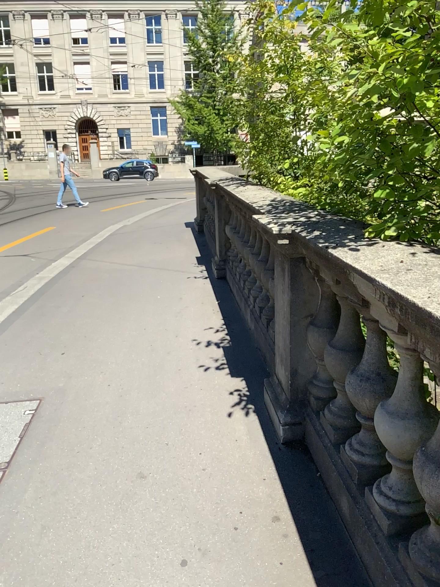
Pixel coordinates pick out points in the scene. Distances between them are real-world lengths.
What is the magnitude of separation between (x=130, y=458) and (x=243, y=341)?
62.2 inches

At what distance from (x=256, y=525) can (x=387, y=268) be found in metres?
1.14

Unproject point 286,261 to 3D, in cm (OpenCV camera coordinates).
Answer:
(31, -14, 232)

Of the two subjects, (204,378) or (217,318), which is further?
(217,318)

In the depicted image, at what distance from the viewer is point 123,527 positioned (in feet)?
6.20

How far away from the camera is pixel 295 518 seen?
190cm

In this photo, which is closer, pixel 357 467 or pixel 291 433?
pixel 357 467

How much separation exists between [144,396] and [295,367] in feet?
3.30

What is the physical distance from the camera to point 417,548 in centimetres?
139

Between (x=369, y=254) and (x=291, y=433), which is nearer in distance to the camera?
(x=369, y=254)

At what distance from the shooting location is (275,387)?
8.59ft

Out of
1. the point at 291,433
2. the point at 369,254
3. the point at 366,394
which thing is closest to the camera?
the point at 369,254

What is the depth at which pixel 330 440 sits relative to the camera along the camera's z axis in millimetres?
2041

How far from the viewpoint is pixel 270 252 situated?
8.79 feet

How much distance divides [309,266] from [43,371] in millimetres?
2059

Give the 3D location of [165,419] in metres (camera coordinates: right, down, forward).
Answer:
(-0.30, 0.69, 2.64)

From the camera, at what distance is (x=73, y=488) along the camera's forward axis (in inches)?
84.1

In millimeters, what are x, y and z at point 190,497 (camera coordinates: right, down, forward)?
(-127, 853, 2035)

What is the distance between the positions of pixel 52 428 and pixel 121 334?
1.37 meters

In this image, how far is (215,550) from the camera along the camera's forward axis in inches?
69.4

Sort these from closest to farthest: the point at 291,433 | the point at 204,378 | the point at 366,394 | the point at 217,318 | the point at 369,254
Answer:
the point at 369,254 → the point at 366,394 → the point at 291,433 → the point at 204,378 → the point at 217,318

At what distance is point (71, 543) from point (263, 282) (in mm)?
2001

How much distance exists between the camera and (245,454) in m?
2.31
